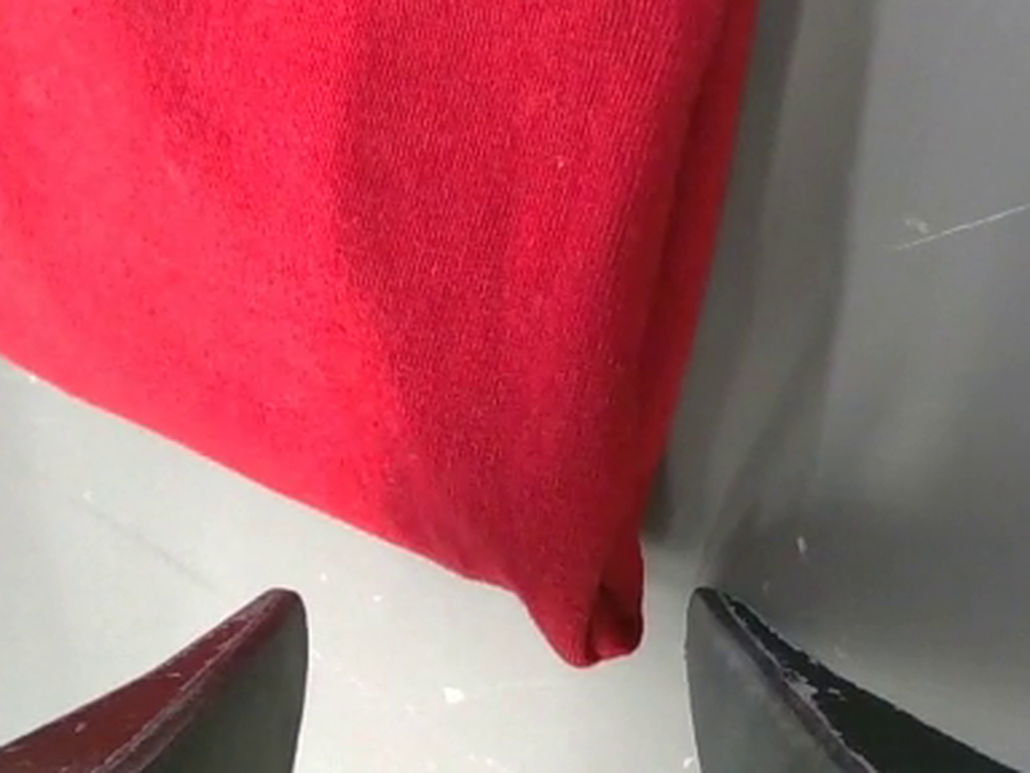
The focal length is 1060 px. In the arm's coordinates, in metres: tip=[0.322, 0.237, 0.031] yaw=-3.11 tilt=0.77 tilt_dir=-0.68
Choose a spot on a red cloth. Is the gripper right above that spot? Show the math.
Red cloth: pixel (304, 132)
Going straight down, the gripper lands at: (521, 591)
Offset right in the picture ≈ -0.035 m
Offset up in the picture ≈ 0.062 m
Picture right, in the arm's axes = (cos(yaw), sin(yaw)) = (cos(-3.11), sin(-3.11)) = (-1.000, -0.032)
Picture up, in the arm's axes = (-sin(yaw), cos(yaw)) = (0.032, -1.000)
Move = offset right × picture right + offset up × picture up = -0.035 × (-1.000, -0.032) + 0.062 × (0.032, -1.000) = (0.037, -0.061) m
New position = tip + move = (0.322, 0.237) + (0.037, -0.061) = (0.359, 0.176) m
Length of the move = √(0.037² + (-0.061)²) = 0.071 m
Lined up (within 0.02 m)? 0.071 ≥ 0.02, so no
